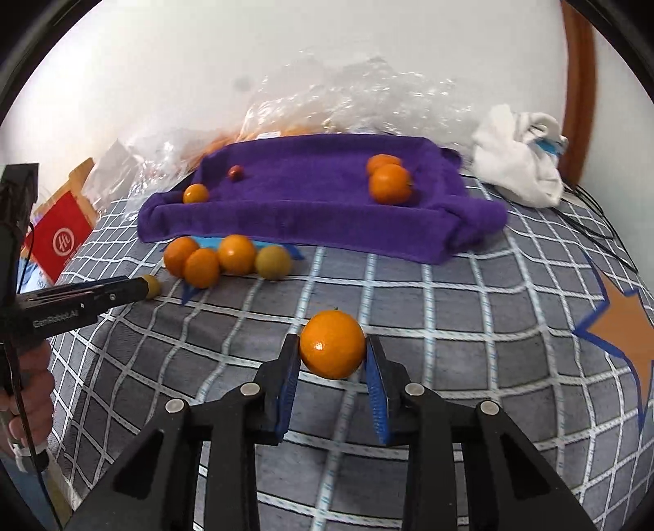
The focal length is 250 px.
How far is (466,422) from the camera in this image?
0.201ft

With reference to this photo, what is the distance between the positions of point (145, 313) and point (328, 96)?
44.4cm

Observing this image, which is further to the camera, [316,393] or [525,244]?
[525,244]

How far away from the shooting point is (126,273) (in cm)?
21.5

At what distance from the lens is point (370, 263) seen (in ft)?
0.630

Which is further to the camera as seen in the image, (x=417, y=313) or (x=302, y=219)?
(x=302, y=219)

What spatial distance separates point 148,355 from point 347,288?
163 mm

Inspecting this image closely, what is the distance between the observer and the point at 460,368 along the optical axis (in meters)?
0.127

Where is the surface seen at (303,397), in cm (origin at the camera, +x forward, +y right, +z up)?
(12.5, -1.6, -6.4)

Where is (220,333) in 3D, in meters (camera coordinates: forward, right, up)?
(0.160, -0.078, -0.039)

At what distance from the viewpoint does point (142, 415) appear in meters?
0.114

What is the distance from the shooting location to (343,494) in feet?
0.284

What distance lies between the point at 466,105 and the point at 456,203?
31.3cm

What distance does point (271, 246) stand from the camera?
187 millimetres

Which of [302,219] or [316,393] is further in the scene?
[302,219]

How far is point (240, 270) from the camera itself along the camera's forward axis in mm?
188

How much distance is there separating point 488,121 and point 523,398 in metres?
0.348
